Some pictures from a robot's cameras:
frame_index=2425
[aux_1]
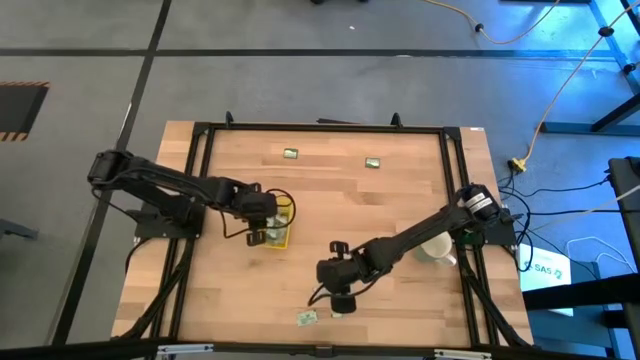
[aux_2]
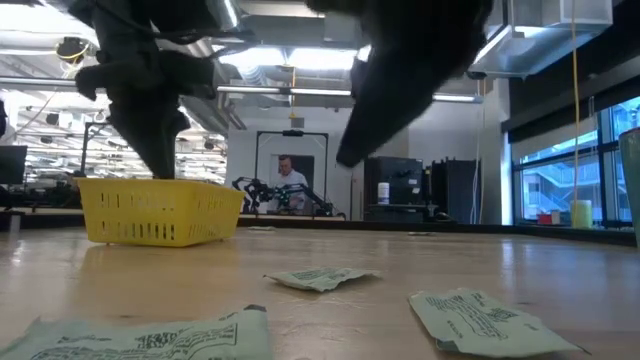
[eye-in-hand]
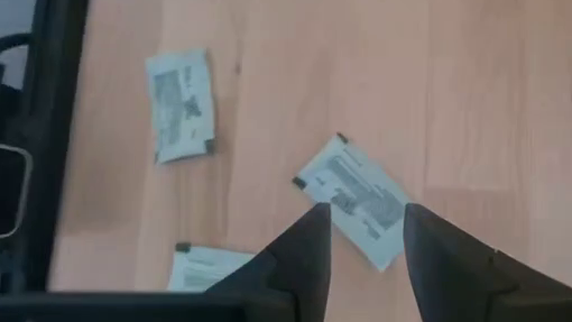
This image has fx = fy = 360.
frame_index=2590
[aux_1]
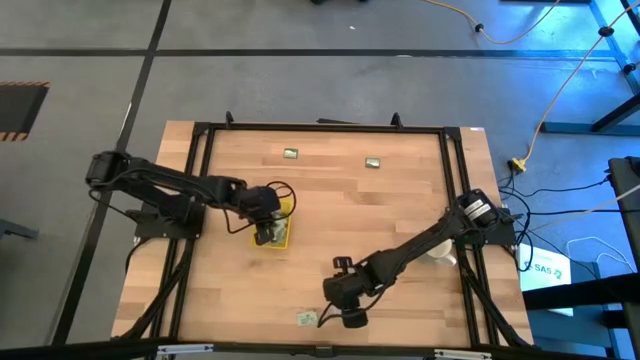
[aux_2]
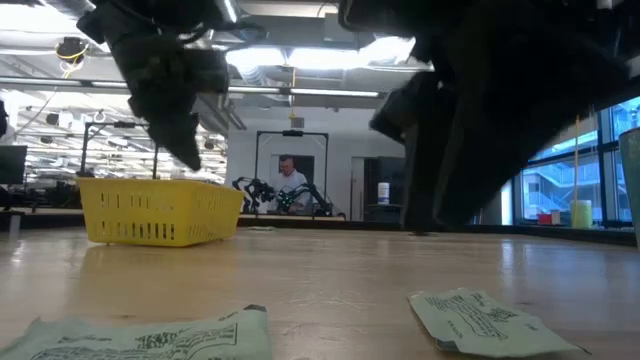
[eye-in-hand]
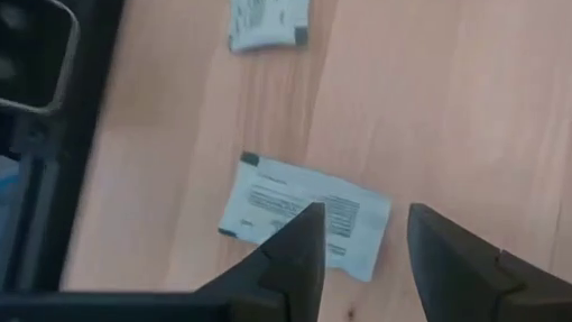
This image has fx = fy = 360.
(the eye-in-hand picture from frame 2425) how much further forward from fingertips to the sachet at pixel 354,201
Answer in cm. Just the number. 6.0
